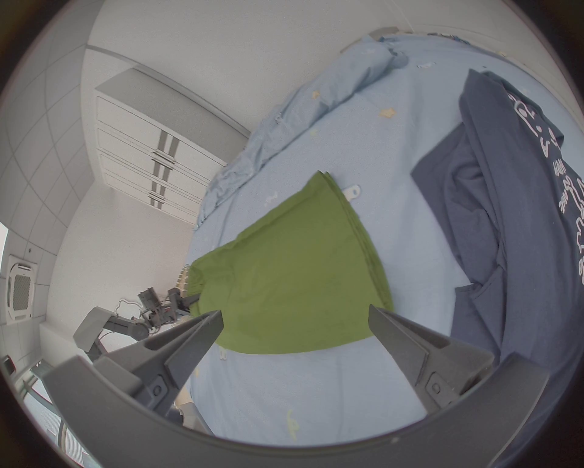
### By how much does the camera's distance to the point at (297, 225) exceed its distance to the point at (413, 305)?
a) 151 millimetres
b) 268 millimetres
a

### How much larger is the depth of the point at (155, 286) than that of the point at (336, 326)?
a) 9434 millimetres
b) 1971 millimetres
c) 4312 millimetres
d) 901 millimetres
b

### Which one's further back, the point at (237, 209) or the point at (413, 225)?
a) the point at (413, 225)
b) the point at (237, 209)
b

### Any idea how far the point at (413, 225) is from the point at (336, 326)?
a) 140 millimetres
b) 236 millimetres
a

